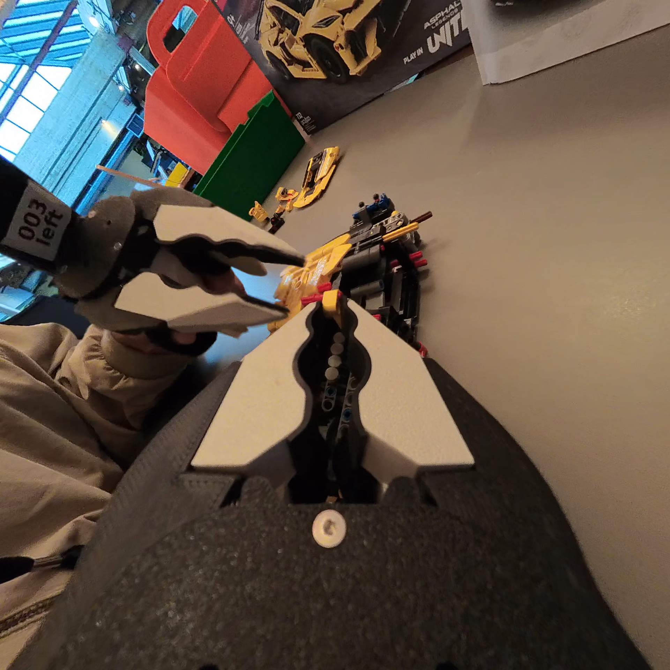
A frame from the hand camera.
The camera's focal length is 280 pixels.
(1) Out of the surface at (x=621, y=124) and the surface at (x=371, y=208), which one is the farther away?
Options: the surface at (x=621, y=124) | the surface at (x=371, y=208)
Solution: the surface at (x=371, y=208)
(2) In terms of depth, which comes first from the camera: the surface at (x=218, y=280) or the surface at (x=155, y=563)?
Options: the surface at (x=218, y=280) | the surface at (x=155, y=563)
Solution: the surface at (x=155, y=563)
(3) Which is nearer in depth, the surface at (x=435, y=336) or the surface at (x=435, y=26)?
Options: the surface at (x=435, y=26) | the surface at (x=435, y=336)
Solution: the surface at (x=435, y=336)
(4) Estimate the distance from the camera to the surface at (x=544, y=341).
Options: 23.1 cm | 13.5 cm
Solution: 13.5 cm
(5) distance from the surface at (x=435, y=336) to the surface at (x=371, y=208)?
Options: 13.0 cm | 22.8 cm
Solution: 13.0 cm
